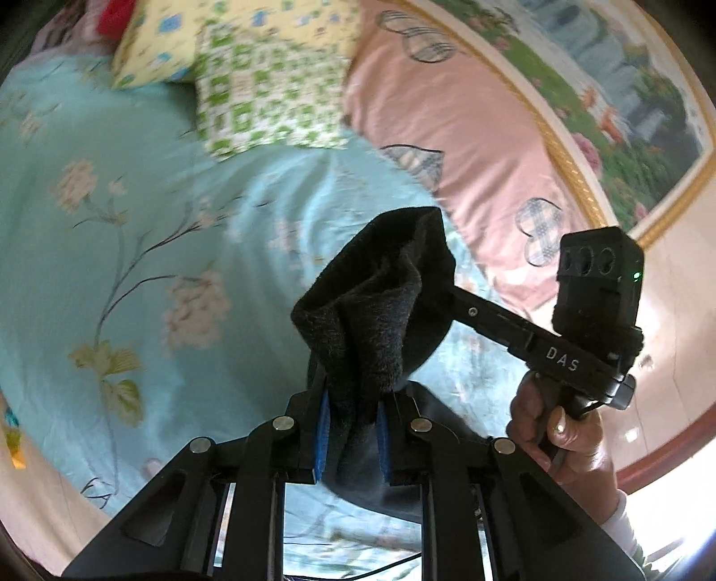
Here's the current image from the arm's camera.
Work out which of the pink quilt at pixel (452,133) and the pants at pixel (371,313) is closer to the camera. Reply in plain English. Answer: Pretty sure it's the pants.
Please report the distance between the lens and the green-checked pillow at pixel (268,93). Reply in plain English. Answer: The camera is 31.6 centimeters from the green-checked pillow at pixel (268,93).
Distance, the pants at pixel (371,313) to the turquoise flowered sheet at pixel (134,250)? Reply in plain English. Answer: That's roughly 21.8 centimeters.
